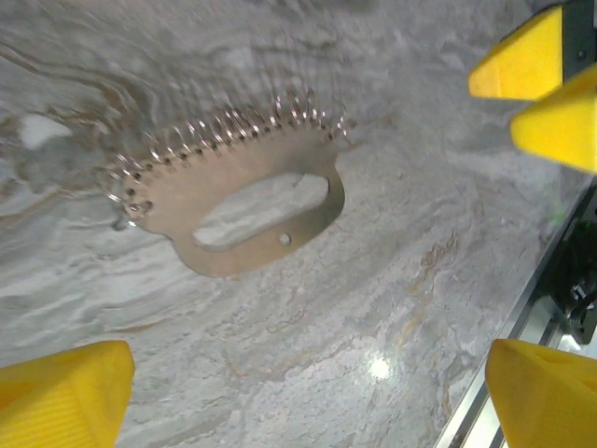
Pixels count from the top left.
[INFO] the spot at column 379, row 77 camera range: 12.3in
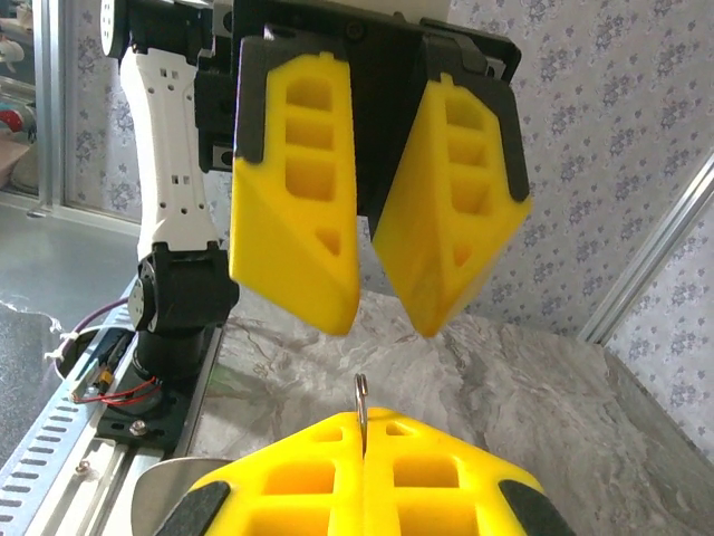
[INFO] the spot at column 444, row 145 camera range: 4.1in
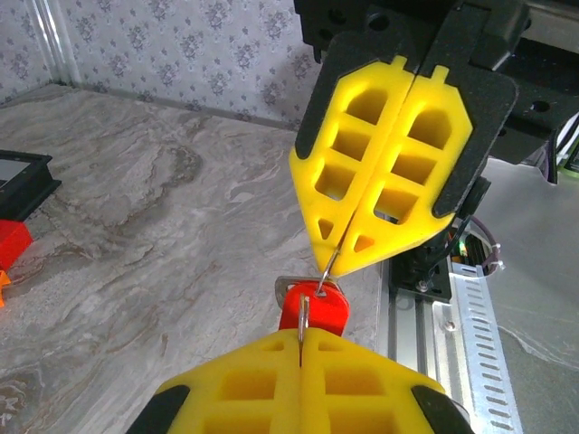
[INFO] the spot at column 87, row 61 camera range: 30.7in
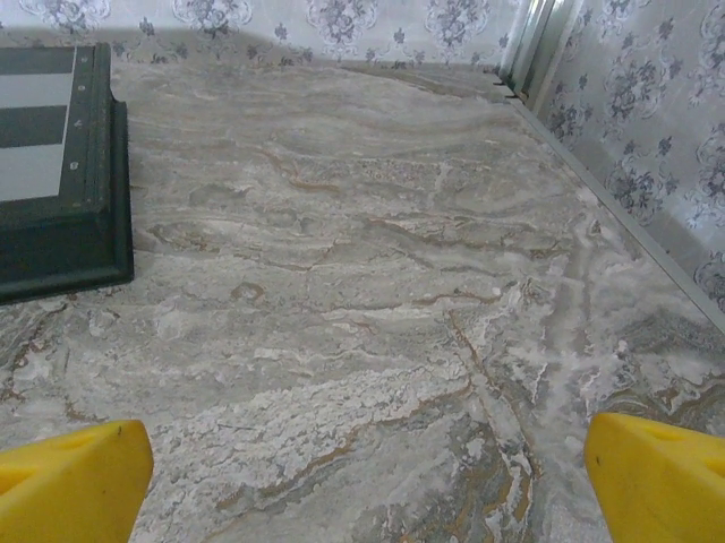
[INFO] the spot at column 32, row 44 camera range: 14.8in
